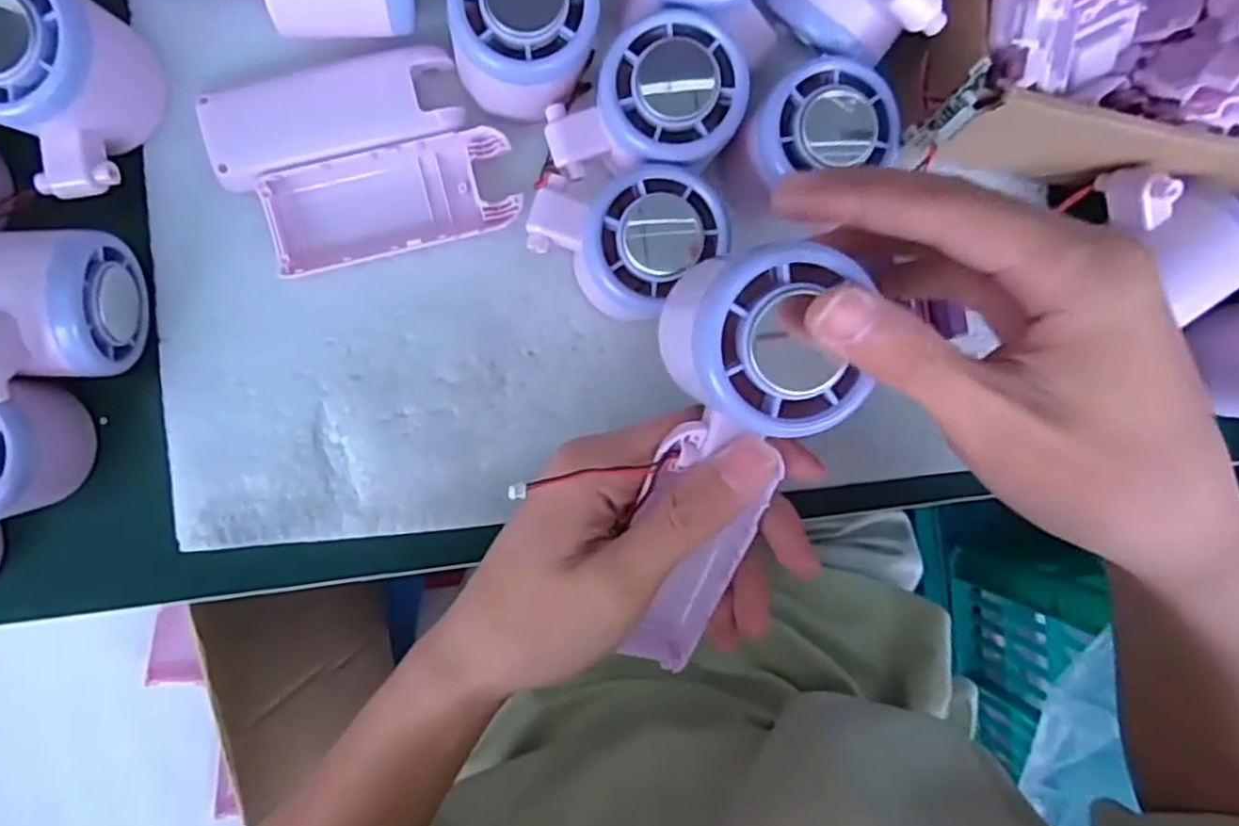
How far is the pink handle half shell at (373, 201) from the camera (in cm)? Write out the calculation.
Edges: (263, 206), (510, 147)
Physical span ≈ 10.9 cm
Span in pixels = sqrt((510 - 263)^2 + (206 - 147)^2) = 254 px
Focal length ≈ 740 px
Depth = focal length * physical span / span in pixels = 740 * 10.9 / 254 = 31.8 cm
